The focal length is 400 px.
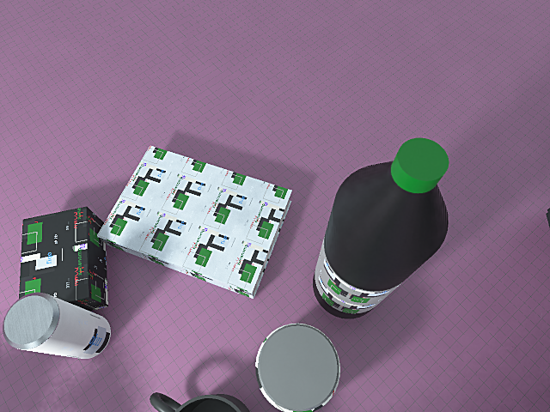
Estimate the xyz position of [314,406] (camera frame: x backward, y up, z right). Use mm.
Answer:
(-373, -189, 37)

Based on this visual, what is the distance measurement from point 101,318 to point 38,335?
0.120m

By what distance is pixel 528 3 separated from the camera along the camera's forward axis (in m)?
0.731

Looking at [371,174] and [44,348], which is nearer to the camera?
[371,174]

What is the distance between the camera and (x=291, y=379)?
1.255 feet

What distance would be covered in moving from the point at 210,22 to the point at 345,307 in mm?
567

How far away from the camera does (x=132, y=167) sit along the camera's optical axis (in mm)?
597

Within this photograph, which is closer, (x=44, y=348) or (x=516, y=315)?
(x=44, y=348)

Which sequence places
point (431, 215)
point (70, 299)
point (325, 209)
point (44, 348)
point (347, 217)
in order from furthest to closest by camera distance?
point (325, 209) > point (70, 299) > point (44, 348) > point (347, 217) > point (431, 215)

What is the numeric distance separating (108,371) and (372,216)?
0.389 m

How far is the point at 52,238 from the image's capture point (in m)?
0.489

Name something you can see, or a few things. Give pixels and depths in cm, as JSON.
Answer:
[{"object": "can", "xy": [55, 327], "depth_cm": 37.3}, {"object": "bottle", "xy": [381, 229], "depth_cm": 27.1}, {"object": "book", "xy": [198, 220], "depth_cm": 52.1}, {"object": "box", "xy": [64, 258], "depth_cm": 47.7}]

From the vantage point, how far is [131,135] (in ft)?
2.041

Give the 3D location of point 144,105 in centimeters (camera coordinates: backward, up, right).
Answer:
(-64.7, 16.5, -21.3)

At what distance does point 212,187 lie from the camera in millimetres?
541

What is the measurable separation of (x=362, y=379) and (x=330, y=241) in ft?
0.744

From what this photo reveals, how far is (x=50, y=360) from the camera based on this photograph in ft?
1.586

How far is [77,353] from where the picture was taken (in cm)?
43.9
